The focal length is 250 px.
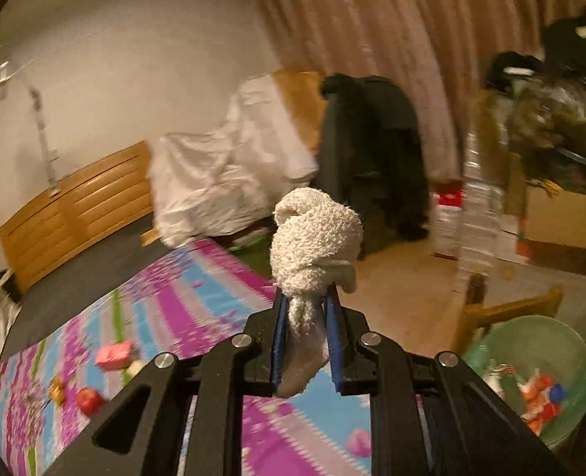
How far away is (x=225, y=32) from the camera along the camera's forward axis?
1.639 metres

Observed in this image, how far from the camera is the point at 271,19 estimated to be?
152.7 centimetres

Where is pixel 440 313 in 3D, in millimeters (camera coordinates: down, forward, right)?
(355, 982, 670)

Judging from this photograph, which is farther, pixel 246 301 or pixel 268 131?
pixel 268 131

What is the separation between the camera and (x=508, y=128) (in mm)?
585

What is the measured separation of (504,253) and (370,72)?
4.269 feet

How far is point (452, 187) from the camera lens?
3.609 ft

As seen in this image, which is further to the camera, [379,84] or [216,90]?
[216,90]

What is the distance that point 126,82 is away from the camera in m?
1.326

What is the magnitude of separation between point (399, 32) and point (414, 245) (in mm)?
1251

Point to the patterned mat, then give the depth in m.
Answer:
[206,288], 0.669 m

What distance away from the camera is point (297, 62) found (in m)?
1.631

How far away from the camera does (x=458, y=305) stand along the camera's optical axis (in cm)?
97.7

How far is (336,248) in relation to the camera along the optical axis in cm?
10.5

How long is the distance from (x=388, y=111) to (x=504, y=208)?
65.6cm

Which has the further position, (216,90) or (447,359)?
(216,90)

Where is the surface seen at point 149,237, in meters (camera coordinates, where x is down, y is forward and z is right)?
(0.003, 1.195, -0.769)

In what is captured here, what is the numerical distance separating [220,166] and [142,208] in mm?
757
